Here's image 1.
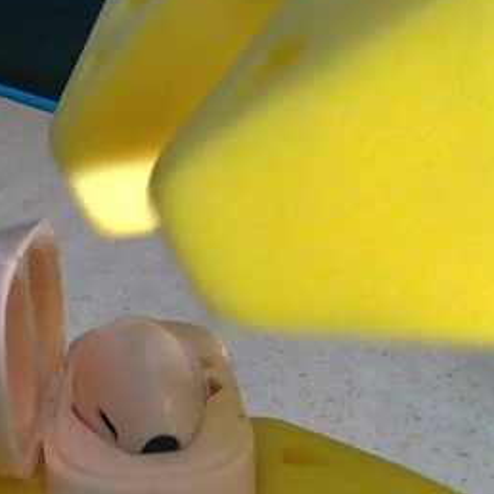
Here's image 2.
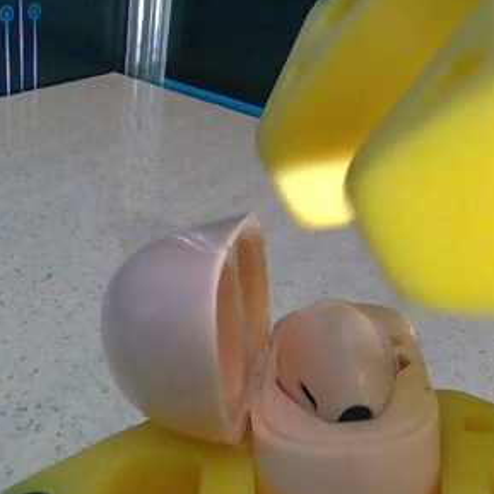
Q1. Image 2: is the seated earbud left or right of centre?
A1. Right.

